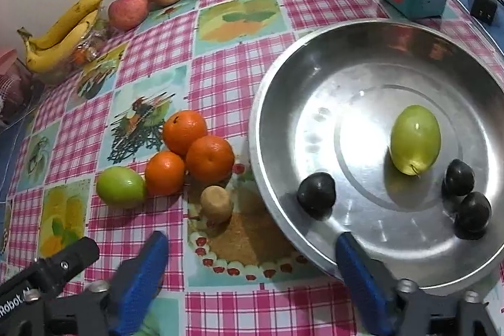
Suppose a bug flipped the camera feed horizontally. Would the small dark fruit at [316, 192] then show up to the right or left of the yellow-green fruit at [415, 141]? Right.
Scanning this image left to right, as in English, would you reach the steel bowl at [328, 103] before or after the centre? After.
Sweeping across the picture rightward, which of the small dark fruit at [316, 192] or the yellow-green fruit at [415, 141] gets touched first? The small dark fruit.
